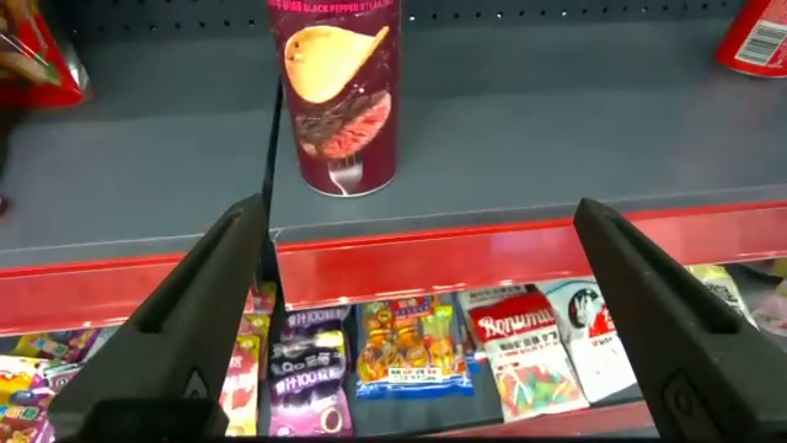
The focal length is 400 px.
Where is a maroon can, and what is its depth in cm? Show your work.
Pixel: (335, 100)
Edge pixels: (287, 98), (399, 98)
Size in the image = 399 − 287 = 112 px
Real size ≈ 6.0 cm
Distance from the camera = focal length × real size ÷ size in the image = 400 × 6.0 ÷ 112 = 21.4 cm
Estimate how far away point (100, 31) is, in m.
0.401
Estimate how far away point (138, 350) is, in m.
0.074
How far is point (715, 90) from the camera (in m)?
0.358
